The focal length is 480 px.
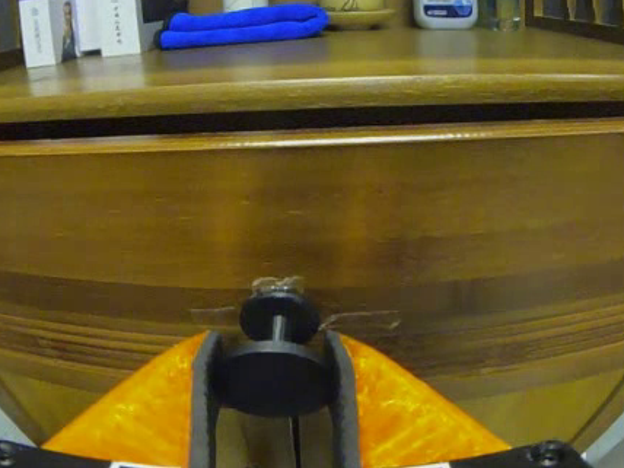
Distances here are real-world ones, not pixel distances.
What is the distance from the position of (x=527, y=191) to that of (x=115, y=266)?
135mm

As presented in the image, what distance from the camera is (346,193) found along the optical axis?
0.446 feet

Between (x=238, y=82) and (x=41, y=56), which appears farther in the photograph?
(x=41, y=56)

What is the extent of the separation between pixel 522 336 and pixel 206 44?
0.308m

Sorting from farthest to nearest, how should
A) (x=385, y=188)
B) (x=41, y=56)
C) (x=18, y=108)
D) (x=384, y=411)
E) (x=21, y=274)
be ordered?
(x=41, y=56) → (x=18, y=108) → (x=21, y=274) → (x=385, y=188) → (x=384, y=411)

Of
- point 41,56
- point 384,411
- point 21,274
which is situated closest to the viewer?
point 384,411

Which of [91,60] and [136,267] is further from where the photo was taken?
[91,60]

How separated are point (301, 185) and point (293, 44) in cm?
21.2

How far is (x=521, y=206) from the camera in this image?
13.8cm

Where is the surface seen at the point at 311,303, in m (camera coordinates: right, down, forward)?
(0.000, 0.025, 0.146)

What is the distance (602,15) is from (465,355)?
1.169ft

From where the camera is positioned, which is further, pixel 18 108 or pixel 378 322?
pixel 18 108

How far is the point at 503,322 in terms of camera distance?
0.163 m

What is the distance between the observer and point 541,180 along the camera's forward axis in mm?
133

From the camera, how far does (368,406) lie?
0.107 metres

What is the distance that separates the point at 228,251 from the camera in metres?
0.148

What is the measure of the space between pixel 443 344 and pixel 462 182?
72 mm

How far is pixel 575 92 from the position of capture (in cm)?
17.1

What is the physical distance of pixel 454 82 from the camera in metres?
0.173

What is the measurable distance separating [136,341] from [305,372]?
0.081m

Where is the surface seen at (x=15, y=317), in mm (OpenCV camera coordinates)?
(-122, 46, 171)

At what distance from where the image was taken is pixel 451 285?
0.503 ft

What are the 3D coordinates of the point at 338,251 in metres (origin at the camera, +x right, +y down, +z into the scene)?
(0.008, 0.006, 0.147)
